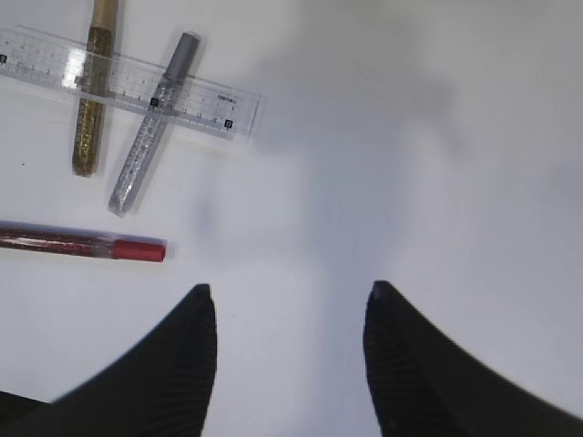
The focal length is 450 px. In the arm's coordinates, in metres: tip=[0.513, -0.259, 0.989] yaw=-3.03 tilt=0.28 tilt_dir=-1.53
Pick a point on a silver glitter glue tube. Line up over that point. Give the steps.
Silver glitter glue tube: pixel (152, 127)
Going straight down, the gripper lands at: (278, 197)
Error right in the image ≈ -0.084 m
Error up in the image ≈ 0.049 m
Image right, in the arm's axes = (cos(yaw), sin(yaw)) = (cos(-3.03), sin(-3.03)) = (-0.994, -0.111)
Image up, in the arm's axes = (-sin(yaw), cos(yaw)) = (0.111, -0.994)
Move = error right * image right + error up * image up = -0.084 * (-0.994, -0.111) + 0.049 * (0.111, -0.994) = (0.089, -0.039) m
New position = tip + move = (0.513, -0.259) + (0.089, -0.039) = (0.602, -0.298) m
Distance to move = sqrt(0.089^2 + (-0.039)^2) = 0.097 m
Lined up already (within 0.02 m)? 0.097 >= 0.02, so no
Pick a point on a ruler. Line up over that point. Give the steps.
Ruler: pixel (37, 58)
Going straight down, the gripper lands at: (278, 197)
Error right in the image ≈ -0.161 m
Error up in the image ≈ 0.095 m
Image right, in the arm's axes = (cos(yaw), sin(yaw)) = (cos(-3.03), sin(-3.03)) = (-0.994, -0.111)
Image up, in the arm's axes = (-sin(yaw), cos(yaw)) = (0.111, -0.994)
Move = error right * image right + error up * image up = -0.161 * (-0.994, -0.111) + 0.095 * (0.111, -0.994) = (0.171, -0.077) m
New position = tip + move = (0.513, -0.259) + (0.171, -0.077) = (0.684, -0.336) m
Distance to move = sqrt(0.171^2 + (-0.077)^2) = 0.188 m
Lined up already (within 0.02 m)? 0.188 >= 0.02, so no
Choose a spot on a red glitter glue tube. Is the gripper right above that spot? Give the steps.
Red glitter glue tube: pixel (25, 237)
Going straight down, the gripper lands at: (278, 197)
Error right in the image ≈ -0.170 m
Error up in the image ≈ -0.024 m
Image right, in the arm's axes = (cos(yaw), sin(yaw)) = (cos(-3.03), sin(-3.03)) = (-0.994, -0.111)
Image up, in the arm's axes = (-sin(yaw), cos(yaw)) = (0.111, -0.994)
Move = error right * image right + error up * image up = -0.170 * (-0.994, -0.111) + (-0.024) * (0.111, -0.994) = (0.166, 0.043) m
New position = tip + move = (0.513, -0.259) + (0.166, 0.043) = (0.679, -0.216) m
Distance to move = sqrt(0.166^2 + 0.043^2) = 0.171 m
Lined up (within 0.02 m)? 0.171 >= 0.02, so no
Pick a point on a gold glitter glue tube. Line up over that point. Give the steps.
Gold glitter glue tube: pixel (100, 41)
Going straight down, the gripper lands at: (278, 197)
Error right in the image ≈ -0.116 m
Error up in the image ≈ 0.105 m
Image right, in the arm's axes = (cos(yaw), sin(yaw)) = (cos(-3.03), sin(-3.03)) = (-0.994, -0.111)
Image up, in the arm's axes = (-sin(yaw), cos(yaw)) = (0.111, -0.994)
Move = error right * image right + error up * image up = -0.116 * (-0.994, -0.111) + 0.105 * (0.111, -0.994) = (0.127, -0.091) m
New position = tip + move = (0.513, -0.259) + (0.127, -0.091) = (0.640, -0.350) m
Distance to move = sqrt(0.127^2 + (-0.091)^2) = 0.156 m
Lined up already (within 0.02 m)? 0.156 >= 0.02, so no
